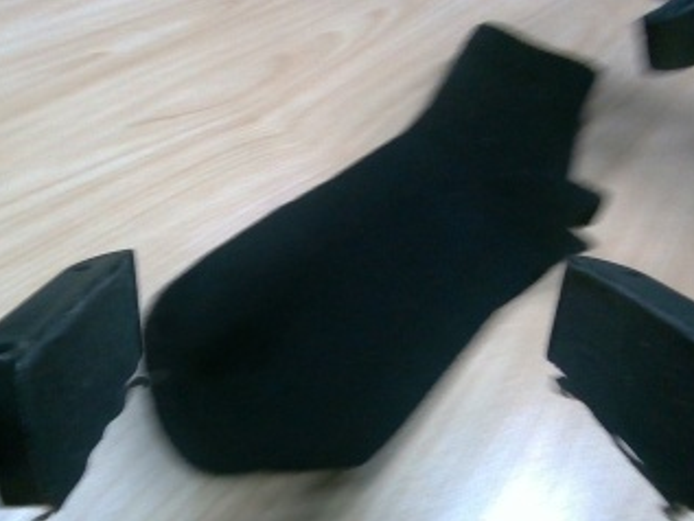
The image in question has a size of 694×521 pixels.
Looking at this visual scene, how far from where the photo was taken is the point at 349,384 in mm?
150

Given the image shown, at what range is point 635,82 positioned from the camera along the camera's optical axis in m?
0.314

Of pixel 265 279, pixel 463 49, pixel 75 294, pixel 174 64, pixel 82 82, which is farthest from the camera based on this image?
pixel 463 49

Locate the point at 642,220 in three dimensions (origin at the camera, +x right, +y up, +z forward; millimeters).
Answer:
(135, 19, 230)

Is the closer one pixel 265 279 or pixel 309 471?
pixel 309 471

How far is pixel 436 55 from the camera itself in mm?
290

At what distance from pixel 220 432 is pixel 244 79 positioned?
0.590 ft

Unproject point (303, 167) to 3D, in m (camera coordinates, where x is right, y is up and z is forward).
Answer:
(-0.020, 0.041, 0.210)

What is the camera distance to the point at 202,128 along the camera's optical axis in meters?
0.214

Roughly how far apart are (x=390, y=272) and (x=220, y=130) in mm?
106

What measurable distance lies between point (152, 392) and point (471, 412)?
0.100 m

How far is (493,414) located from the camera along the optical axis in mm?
157

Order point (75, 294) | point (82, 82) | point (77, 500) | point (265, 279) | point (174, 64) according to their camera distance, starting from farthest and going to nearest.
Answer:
point (174, 64) > point (82, 82) > point (265, 279) > point (77, 500) > point (75, 294)

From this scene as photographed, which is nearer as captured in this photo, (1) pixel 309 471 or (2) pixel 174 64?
(1) pixel 309 471

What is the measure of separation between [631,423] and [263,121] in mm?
192

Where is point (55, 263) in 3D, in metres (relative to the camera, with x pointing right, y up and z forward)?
(-0.103, -0.001, 0.158)

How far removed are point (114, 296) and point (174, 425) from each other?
0.066 m

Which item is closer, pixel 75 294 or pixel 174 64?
pixel 75 294

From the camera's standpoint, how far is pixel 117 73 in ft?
0.748

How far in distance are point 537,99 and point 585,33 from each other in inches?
5.26

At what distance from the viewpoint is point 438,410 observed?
6.06 inches

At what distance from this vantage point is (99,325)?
76mm

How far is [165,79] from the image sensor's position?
231 mm
